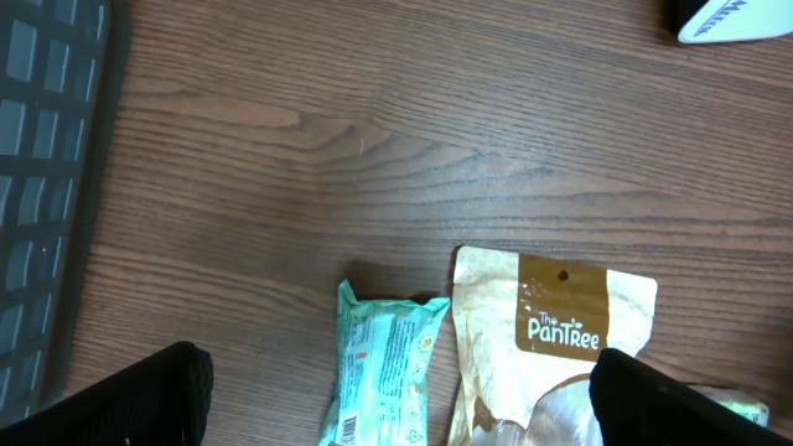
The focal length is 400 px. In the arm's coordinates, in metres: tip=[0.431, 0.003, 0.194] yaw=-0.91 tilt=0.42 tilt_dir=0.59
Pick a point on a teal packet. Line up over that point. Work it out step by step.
Teal packet: pixel (387, 335)
Where the gripper would land: (387, 259)
Error right in the image ≈ 0.000 m
Error up in the image ≈ -0.047 m
Image right, in the arm's axes = (cos(yaw), sin(yaw)) = (cos(-0.91), sin(-0.91)) = (0.614, -0.790)
Image up, in the arm's axes = (-sin(yaw), cos(yaw)) = (0.790, 0.614)
Move = error right · image right + error up · image up = 0.000 · (0.614, -0.790) + (-0.047) · (0.790, 0.614) = (-0.037, -0.029) m
Goal = tip + move = (0.431, 0.003) + (-0.037, -0.029) = (0.394, -0.026) m
Distance to move = √((-0.037)² + (-0.029)²) = 0.047 m
Lined up before the move (within 0.02 m)? 0.047 ≥ 0.02, so no
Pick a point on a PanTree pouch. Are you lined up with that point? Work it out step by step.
PanTree pouch: pixel (543, 310)
Where the gripper would land: (387, 259)
Error right in the image ≈ 0.106 m
Error up in the image ≈ -0.031 m
Image right, in the arm's axes = (cos(yaw), sin(yaw)) = (cos(-0.91), sin(-0.91)) = (0.614, -0.790)
Image up, in the arm's axes = (-sin(yaw), cos(yaw)) = (0.790, 0.614)
Move = error right · image right + error up · image up = 0.106 · (0.614, -0.790) + (-0.031) · (0.790, 0.614) = (0.041, -0.103) m
Goal = tip + move = (0.431, 0.003) + (0.041, -0.103) = (0.472, -0.100) m
Distance to move = √(0.041² + (-0.103)²) = 0.111 m
Lined up (within 0.02 m)? 0.111 ≥ 0.02, so no
